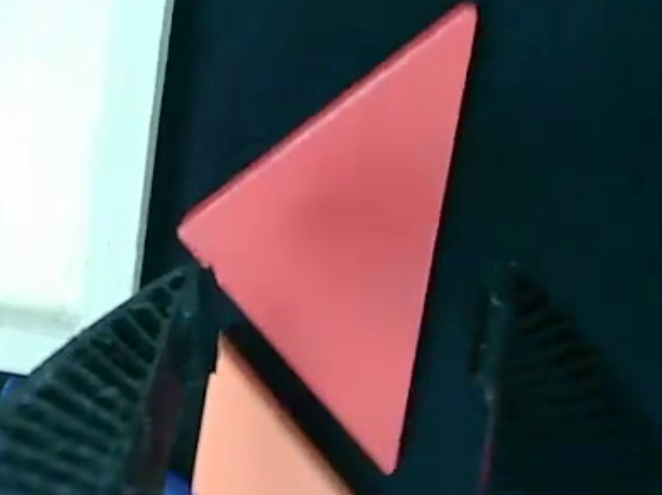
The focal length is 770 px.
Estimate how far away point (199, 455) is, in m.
0.16
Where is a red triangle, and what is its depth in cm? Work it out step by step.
Location: (315, 238)
Edges: (209, 199), (435, 240)
Size in the image = √((435 − 209)² + (240 − 199)²) = 230 px
Physical size ≈ 4.4 cm
Distance = focal length × physical size ÷ size in the image = 770 × 4.4 ÷ 230 = 14.7 cm
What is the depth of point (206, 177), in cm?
15.2
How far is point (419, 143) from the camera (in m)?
0.14
